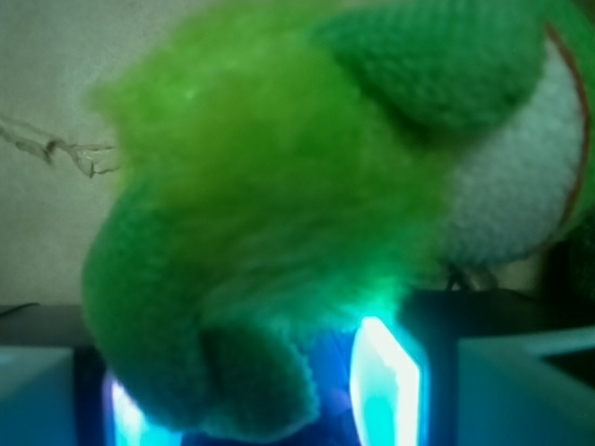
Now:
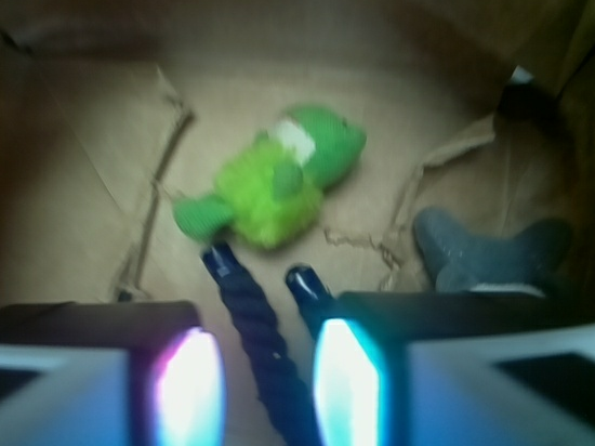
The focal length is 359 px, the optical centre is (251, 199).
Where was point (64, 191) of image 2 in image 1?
out of view
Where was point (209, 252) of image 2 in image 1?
moved
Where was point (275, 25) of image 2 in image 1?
out of view
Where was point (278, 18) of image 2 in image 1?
out of view
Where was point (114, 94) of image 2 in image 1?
out of view
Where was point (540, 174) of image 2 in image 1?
out of view
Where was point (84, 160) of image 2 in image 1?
out of view
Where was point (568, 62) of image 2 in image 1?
out of view
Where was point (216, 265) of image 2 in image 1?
moved
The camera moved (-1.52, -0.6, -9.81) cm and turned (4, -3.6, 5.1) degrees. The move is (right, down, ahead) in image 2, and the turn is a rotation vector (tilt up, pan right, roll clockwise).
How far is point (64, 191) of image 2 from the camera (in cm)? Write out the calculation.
In image 1: out of view, so can't triangulate
Depth by eye ≈ 17.2 cm
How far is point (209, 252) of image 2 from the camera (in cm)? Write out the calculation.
In image 1: it moved, so can't triangulate
Depth by eye ≈ 15.5 cm
